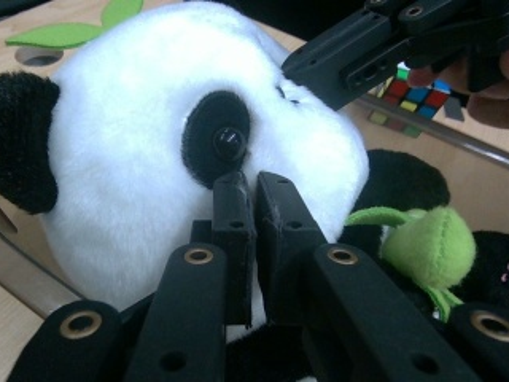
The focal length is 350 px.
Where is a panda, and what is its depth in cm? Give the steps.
Position in the image: (107, 140)
Edge pixels: (37, 214), (313, 94)
Apparent size = √((313 − 37)² + (214 − 94)²) = 301 px
Physical size ≈ 11.1 cm
Depth = focal length × physical size / apparent size = 350 × 11.1 / 301 = 12.9 cm
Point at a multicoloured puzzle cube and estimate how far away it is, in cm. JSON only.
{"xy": [422, 99], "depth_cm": 33.8}
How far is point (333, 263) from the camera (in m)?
0.07
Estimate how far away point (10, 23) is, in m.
0.41
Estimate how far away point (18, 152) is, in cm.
11.1
